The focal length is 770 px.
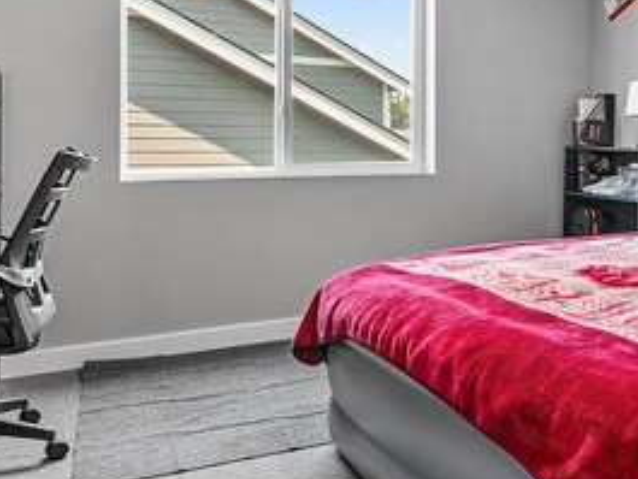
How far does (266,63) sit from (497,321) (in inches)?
116

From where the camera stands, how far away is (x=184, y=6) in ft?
14.6

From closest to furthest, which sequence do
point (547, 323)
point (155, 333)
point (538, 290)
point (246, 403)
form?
1. point (547, 323)
2. point (538, 290)
3. point (246, 403)
4. point (155, 333)

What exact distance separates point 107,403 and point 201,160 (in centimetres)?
146

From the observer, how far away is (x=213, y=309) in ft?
14.6

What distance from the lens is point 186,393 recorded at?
3.69 metres

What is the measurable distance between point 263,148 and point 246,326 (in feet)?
3.32

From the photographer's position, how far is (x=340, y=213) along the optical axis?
466cm

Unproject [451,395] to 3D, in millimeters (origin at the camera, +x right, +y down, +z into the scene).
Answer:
(331, 382, 1932)

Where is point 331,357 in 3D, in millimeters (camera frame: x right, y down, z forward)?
(58, 400, 2798)

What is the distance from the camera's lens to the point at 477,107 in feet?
16.0

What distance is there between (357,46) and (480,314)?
303 centimetres

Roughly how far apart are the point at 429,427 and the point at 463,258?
35.2 inches

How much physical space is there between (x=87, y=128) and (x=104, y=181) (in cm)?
27

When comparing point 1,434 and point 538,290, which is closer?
point 538,290

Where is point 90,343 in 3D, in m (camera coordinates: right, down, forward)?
(-1.07, 0.48, 4.20)

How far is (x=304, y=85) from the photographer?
465 centimetres

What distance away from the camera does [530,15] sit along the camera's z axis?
4925 millimetres

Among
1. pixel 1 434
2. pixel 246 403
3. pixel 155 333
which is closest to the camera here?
pixel 1 434

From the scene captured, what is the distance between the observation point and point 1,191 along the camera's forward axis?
3931 millimetres

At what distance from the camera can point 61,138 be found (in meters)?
4.05

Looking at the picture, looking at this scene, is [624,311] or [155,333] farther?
[155,333]

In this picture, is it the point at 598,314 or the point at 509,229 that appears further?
the point at 509,229
